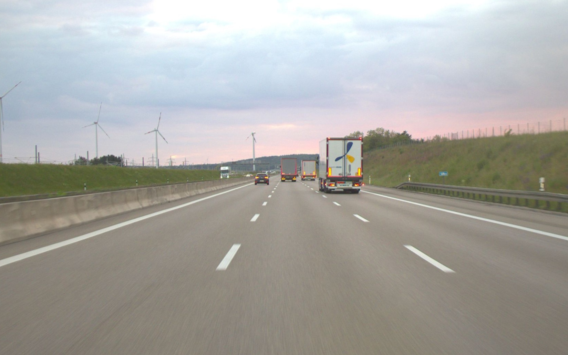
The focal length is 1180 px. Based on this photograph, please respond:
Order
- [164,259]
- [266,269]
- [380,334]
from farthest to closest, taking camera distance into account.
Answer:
[164,259] → [266,269] → [380,334]

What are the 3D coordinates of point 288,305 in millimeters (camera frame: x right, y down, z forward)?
(47, 1445, 13398)

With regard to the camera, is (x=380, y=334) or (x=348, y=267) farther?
(x=348, y=267)

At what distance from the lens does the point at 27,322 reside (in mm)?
11829

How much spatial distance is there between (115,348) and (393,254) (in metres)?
12.2

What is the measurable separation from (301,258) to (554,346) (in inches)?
416

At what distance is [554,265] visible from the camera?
19055mm

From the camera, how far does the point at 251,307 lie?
13203 millimetres

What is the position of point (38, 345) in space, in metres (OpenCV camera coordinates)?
(-2.14, 1.46, 10.26)

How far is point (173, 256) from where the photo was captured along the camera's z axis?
823 inches

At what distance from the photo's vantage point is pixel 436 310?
13.0 m

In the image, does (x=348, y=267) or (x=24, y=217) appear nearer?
(x=348, y=267)

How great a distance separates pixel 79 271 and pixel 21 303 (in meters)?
4.24

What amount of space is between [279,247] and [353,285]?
25.4ft

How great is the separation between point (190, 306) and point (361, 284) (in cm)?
342

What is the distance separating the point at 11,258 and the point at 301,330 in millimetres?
10165

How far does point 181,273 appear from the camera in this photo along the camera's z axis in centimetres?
1744

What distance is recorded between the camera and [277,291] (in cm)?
1495

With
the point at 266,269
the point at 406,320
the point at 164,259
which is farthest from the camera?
the point at 164,259

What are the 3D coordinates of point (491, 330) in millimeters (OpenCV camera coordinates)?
(1993, 1461, 11327)

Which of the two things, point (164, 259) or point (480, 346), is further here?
point (164, 259)

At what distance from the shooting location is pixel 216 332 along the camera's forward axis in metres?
11.1

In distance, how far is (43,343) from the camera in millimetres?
10490
